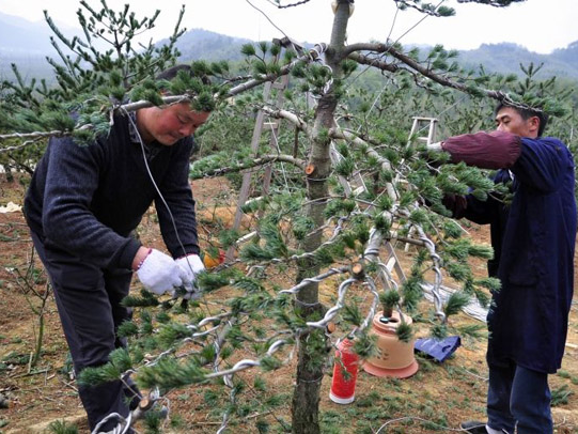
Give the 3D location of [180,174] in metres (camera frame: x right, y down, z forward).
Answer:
(-0.56, -0.22, 2.36)

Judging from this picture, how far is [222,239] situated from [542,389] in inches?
72.5

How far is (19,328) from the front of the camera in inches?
151

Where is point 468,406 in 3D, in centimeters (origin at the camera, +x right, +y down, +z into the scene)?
(134, 141, 333)

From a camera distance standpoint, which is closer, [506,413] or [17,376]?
[506,413]

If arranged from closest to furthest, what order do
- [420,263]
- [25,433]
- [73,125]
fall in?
[73,125]
[420,263]
[25,433]

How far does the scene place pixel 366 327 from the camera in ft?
3.60

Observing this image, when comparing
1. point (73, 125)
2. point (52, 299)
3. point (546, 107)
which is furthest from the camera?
point (52, 299)

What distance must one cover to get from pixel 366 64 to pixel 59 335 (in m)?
3.28

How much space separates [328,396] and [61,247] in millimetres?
2156

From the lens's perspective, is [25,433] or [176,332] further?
[25,433]

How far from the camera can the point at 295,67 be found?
1.71m

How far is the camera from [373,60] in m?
2.13

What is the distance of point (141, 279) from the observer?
1687mm

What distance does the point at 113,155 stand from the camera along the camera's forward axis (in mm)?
1973

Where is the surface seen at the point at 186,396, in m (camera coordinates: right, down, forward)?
(-0.70, 1.23, 3.11)

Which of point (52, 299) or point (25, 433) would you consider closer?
point (25, 433)

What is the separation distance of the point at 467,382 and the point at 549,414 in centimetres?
153

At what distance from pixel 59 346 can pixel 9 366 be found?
0.37m

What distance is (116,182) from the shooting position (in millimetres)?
2045

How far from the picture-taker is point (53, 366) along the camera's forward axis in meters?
3.31

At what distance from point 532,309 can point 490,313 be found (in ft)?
1.13

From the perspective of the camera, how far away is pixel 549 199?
216 centimetres
